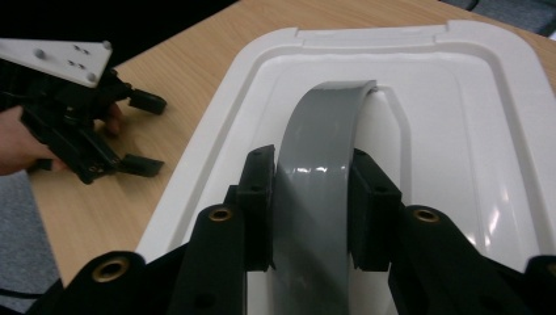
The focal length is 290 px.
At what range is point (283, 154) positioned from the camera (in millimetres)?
107

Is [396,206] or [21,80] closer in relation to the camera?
[396,206]

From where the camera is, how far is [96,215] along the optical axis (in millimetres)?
290

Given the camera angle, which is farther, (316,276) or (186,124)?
(186,124)

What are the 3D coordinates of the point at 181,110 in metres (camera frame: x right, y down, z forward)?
(-0.121, -0.060, 0.362)

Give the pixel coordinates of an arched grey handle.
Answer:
[324,121]

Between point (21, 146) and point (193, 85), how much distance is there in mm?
195

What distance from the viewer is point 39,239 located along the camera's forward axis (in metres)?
0.96

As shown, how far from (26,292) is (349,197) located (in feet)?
3.87

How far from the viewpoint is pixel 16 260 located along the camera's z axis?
92.9 cm

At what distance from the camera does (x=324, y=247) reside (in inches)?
3.52

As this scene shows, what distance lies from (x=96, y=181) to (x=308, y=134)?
29.7 cm

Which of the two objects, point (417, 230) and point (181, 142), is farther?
point (181, 142)

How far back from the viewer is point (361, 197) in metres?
0.08

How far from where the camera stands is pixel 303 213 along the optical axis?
94mm

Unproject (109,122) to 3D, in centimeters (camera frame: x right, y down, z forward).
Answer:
(-19.7, -4.2, 33.3)

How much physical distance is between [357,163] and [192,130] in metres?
0.28

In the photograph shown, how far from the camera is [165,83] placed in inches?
15.58
